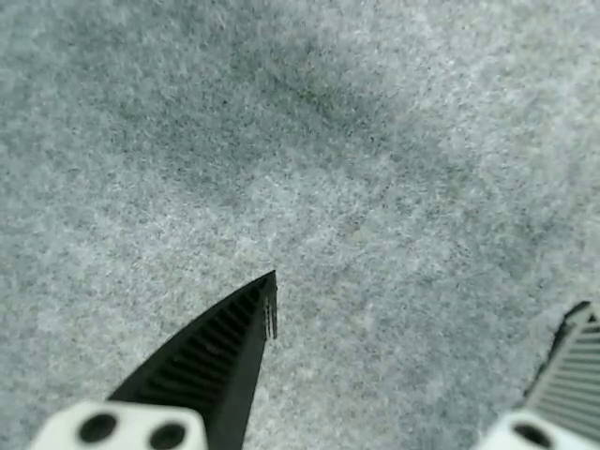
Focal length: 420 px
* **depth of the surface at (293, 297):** 6 in.
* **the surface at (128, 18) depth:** 5 in.
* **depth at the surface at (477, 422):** 6 in.
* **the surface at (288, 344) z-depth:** 6 in.
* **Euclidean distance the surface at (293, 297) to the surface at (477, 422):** 3 in.
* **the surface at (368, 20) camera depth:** 6 in.
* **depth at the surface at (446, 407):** 6 in.
